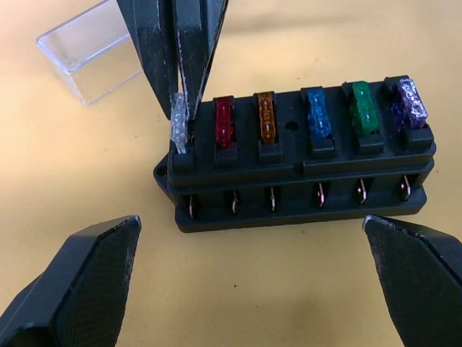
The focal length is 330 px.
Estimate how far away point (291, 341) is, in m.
0.109
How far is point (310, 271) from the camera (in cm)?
12.2
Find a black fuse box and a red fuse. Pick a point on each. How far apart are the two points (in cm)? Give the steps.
Black fuse box: pixel (300, 179), depth ≈ 11.8 cm
Red fuse: pixel (223, 104), depth ≈ 11.9 cm
Offset across the image ≈ 3.9 cm
Depth offset = 11.9 − 11.8 = 0.1 cm
Distance = √(offset across the image² + depth offset²) = √(3.9² + 0.1²) = 3.9 cm
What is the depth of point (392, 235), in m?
0.087
